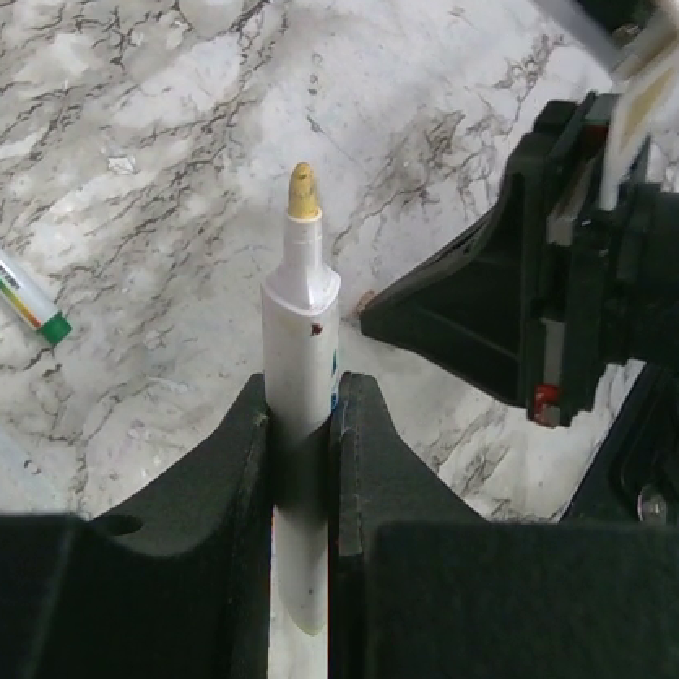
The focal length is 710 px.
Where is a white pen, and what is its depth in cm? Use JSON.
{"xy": [302, 281], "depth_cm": 10.4}
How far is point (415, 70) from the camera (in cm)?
38.5
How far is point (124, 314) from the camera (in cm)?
25.8
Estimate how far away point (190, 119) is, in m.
0.293
